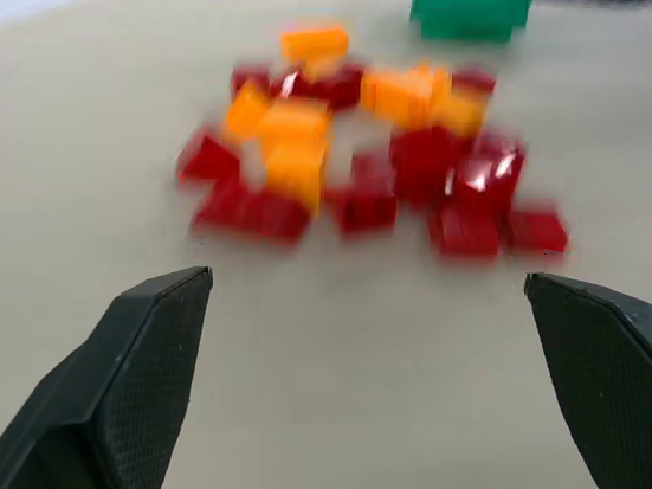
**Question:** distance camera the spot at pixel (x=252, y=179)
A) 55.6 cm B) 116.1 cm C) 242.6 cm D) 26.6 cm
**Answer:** D

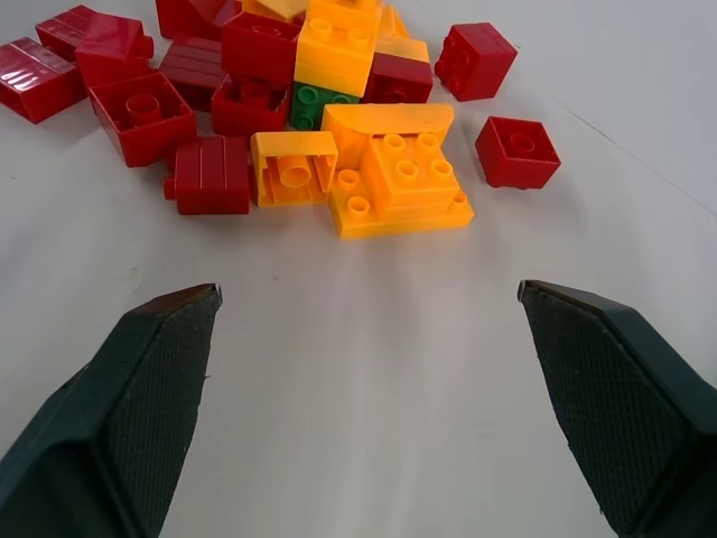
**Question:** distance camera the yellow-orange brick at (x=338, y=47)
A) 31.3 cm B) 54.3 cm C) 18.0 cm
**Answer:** C

